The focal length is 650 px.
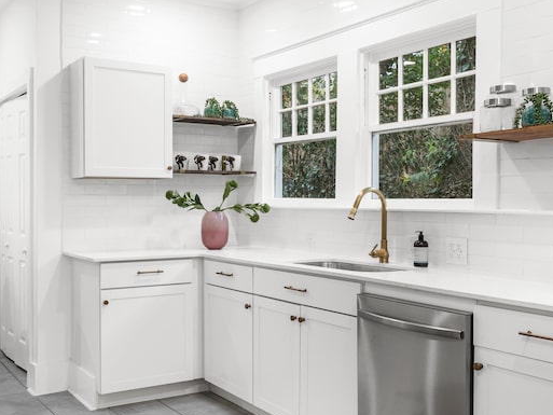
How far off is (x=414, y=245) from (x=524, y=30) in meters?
1.20

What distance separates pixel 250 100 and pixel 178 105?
63cm

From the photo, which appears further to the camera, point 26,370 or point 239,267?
point 26,370

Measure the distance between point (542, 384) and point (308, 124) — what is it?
2.67 metres

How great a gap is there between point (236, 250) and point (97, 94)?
1422mm

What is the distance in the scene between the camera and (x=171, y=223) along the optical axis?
4.85 metres

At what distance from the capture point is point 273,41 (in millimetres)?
4794

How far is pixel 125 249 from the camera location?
15.1 feet

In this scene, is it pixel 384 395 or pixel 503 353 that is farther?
pixel 384 395

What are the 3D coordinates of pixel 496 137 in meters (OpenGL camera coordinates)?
(1.00, 0.32, -2.99)

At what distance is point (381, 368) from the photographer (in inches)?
113

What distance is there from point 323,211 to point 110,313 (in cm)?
151

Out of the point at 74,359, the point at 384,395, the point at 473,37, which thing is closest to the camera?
the point at 384,395

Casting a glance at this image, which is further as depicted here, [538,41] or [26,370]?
[26,370]

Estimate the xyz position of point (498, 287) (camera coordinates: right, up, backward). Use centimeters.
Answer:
(92, -33, -272)

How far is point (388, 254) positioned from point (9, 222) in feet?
10.4

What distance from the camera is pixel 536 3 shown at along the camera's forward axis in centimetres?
301

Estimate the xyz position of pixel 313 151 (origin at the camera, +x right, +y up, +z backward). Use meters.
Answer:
(0.26, 0.39, -4.55)

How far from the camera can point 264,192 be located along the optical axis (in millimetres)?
4898

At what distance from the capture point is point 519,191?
3083mm

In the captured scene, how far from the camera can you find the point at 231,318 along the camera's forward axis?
13.2 feet

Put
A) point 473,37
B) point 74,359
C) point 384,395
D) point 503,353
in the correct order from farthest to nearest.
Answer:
point 74,359 → point 473,37 → point 384,395 → point 503,353

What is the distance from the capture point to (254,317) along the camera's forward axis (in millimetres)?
3793
